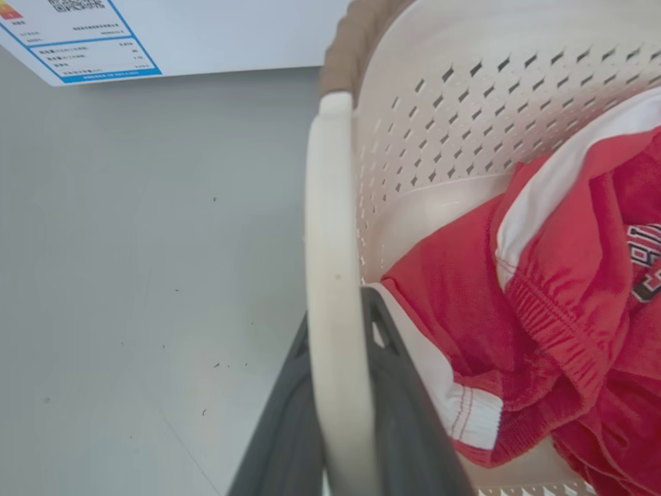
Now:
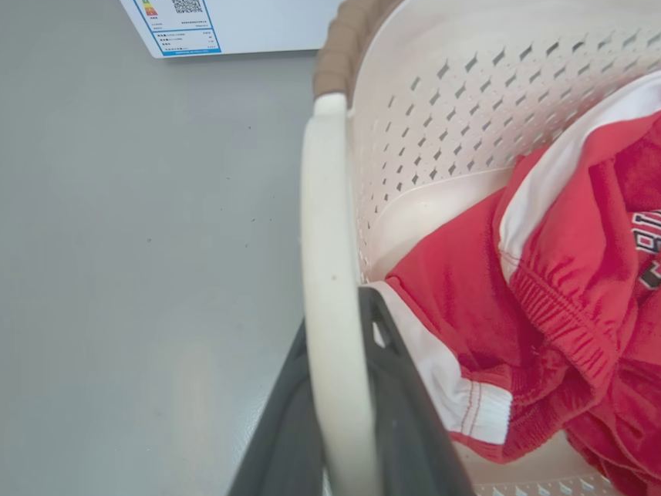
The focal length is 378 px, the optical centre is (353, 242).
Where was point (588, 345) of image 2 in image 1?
[580, 355]
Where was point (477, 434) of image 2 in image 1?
[467, 439]
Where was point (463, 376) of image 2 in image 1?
[456, 380]
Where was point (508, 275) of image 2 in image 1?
[504, 283]
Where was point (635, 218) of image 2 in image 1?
[630, 231]
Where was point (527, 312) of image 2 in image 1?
[522, 320]
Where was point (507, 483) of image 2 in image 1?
[492, 486]
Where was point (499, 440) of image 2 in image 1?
[488, 445]
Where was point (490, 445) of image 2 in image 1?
[479, 450]
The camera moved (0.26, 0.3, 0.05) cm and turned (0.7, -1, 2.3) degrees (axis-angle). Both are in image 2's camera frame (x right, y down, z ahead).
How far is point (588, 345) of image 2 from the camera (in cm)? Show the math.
Match in image 1: (580, 355)
Lens distortion: small
Corrected for the turn = (580, 355) rotated by (-0.7, 1, -2.3) degrees = (594, 352)
Parallax in y = 352 − 345 = 7 px, too small to triangulate
Depth ≈ 15.3 cm
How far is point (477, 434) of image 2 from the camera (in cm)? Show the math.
Match in image 1: (467, 439)
Lens distortion: small
Corrected for the turn = (467, 439) rotated by (-0.7, 1, -2.3) degrees = (483, 441)
Parallax in y = 441 − 434 = 7 px, too small to triangulate
Depth ≈ 15.3 cm
